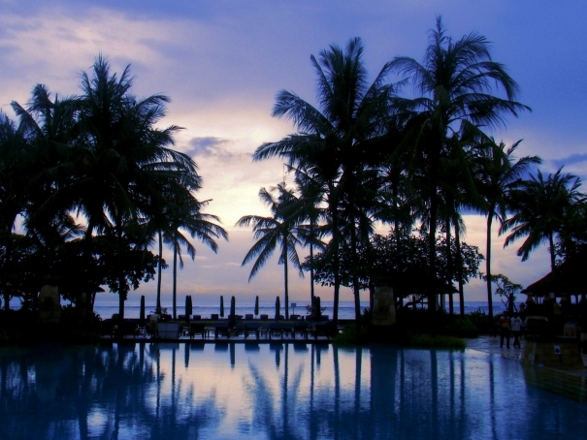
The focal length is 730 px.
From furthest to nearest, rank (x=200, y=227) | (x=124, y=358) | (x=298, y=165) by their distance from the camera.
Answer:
(x=200, y=227), (x=298, y=165), (x=124, y=358)

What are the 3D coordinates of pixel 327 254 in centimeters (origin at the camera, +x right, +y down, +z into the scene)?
(114, 116, 2494)

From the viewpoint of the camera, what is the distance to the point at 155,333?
82.5 ft

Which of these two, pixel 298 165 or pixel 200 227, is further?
pixel 200 227

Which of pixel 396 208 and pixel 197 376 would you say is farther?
pixel 396 208

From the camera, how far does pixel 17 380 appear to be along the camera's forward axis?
13.4m

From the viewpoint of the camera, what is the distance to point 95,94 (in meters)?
24.9

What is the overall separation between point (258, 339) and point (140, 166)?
24.1 feet

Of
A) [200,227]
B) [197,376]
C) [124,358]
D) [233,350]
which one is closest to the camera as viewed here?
[197,376]

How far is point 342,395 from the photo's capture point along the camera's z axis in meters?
11.8

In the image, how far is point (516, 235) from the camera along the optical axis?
41.5m

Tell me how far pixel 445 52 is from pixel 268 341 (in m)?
11.2

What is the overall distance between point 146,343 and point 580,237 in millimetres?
13689

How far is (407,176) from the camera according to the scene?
23850 mm

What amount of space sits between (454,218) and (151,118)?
11467 millimetres

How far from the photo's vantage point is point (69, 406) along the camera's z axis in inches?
404

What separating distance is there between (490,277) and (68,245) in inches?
772

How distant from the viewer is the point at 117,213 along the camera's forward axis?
79.8ft

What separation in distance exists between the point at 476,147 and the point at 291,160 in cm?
636

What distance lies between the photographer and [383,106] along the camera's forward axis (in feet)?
77.9

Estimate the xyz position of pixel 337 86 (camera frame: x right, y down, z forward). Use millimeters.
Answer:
(1470, -4521, 24552)

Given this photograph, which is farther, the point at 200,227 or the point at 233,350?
the point at 200,227

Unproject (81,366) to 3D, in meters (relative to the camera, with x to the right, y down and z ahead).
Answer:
(-4.66, 3.23, 15.94)
